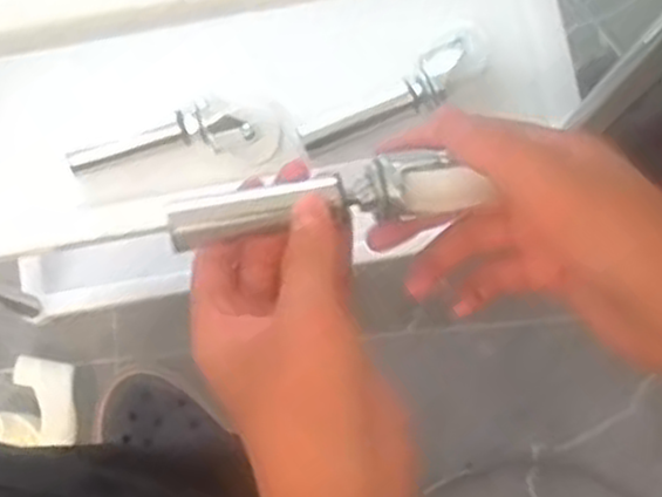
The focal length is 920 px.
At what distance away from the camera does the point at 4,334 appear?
0.876 m

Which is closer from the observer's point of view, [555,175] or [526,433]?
[555,175]

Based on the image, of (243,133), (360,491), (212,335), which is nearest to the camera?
(360,491)

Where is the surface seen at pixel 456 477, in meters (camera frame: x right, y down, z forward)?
(0.115, 0.211, 0.852)

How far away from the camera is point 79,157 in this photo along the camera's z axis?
1.829ft

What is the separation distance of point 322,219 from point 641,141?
0.301 m

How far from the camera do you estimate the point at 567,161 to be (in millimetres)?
344

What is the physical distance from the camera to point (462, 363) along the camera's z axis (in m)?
0.858

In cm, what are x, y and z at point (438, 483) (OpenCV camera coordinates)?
(9.9, 21.6, 85.0)

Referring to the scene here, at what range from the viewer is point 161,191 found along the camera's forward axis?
568mm

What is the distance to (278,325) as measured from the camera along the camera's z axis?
0.333m

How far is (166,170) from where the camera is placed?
0.567m

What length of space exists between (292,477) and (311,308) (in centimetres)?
6.1

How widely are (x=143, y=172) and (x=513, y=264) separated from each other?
0.262m

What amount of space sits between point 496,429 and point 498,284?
1.580 feet

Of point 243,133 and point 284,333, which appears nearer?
point 284,333

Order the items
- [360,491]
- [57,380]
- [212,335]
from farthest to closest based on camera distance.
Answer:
1. [57,380]
2. [212,335]
3. [360,491]

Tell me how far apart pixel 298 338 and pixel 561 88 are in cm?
32.0

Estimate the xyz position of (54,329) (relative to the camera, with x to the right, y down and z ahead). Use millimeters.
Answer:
(-264, 78, 870)

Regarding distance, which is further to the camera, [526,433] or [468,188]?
[526,433]

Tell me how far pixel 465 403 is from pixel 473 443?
0.037m

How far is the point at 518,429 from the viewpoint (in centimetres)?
85.5

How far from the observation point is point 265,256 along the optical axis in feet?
1.308
